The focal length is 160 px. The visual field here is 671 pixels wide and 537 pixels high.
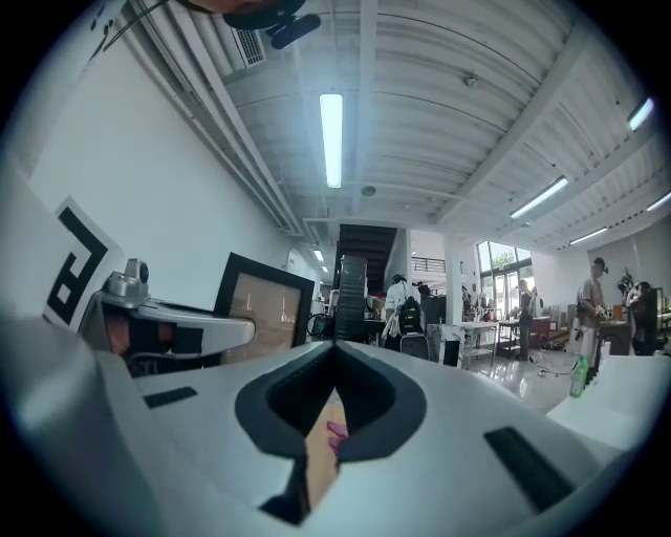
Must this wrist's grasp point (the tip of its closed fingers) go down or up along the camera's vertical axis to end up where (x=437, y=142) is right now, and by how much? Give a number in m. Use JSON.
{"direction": "up", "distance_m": 1.424}

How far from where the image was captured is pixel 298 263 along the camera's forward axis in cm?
442.9

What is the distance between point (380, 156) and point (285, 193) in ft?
5.032

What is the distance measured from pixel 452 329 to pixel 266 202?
3.394 m

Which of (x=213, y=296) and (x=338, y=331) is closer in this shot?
(x=213, y=296)

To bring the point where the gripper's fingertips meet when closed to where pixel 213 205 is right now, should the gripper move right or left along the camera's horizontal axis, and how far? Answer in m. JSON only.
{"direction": "left", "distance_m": 1.337}

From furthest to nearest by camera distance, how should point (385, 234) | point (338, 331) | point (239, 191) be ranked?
1. point (385, 234)
2. point (338, 331)
3. point (239, 191)

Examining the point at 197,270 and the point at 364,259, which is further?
the point at 364,259

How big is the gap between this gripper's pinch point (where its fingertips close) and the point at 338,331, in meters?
2.733

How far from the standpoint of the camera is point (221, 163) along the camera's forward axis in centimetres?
139.3

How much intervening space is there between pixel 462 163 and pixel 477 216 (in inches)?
59.88

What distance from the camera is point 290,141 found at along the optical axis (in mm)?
1512

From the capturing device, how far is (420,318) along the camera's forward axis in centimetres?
151.7

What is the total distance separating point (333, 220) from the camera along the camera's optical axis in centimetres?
277.5

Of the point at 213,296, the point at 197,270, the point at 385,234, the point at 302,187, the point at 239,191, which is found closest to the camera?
the point at 197,270

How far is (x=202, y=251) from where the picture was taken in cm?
136.5

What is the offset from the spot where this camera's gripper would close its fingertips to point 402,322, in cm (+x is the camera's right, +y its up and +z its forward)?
(71.6, -54.6, 144.9)

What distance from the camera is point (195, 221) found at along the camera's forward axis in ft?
4.027

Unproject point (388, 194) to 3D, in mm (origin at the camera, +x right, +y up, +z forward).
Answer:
(857, 1159, 2353)

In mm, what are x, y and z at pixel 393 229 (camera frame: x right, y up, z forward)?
(1216, 775, 3138)

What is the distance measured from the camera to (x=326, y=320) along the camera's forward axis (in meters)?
3.195

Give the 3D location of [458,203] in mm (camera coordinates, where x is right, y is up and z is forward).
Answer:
(1893, 957, 1972)

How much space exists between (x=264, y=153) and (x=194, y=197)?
1.046 metres

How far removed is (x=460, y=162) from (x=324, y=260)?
12.445 feet

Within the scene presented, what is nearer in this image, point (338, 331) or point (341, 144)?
point (341, 144)

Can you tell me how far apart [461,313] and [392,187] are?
2.393m

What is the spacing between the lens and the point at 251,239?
2241mm
